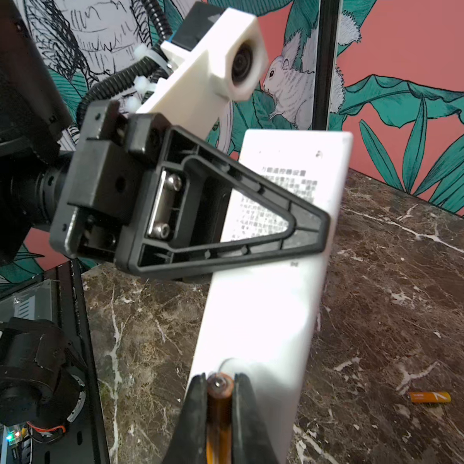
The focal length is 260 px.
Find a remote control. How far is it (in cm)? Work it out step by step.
Pixel: (270, 313)
Endpoints: (212, 275), (320, 299)
Apparent span = √((320 − 212)² + (299 − 275)²) = 111 px
True span ≈ 4.7 cm
Distance from the camera = focal length × true span / apparent span = 260 × 4.7 / 111 = 11.0 cm
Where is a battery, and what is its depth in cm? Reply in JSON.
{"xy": [219, 410], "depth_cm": 8.1}
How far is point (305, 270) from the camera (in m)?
0.11
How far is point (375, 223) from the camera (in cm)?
53.8
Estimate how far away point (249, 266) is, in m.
0.12
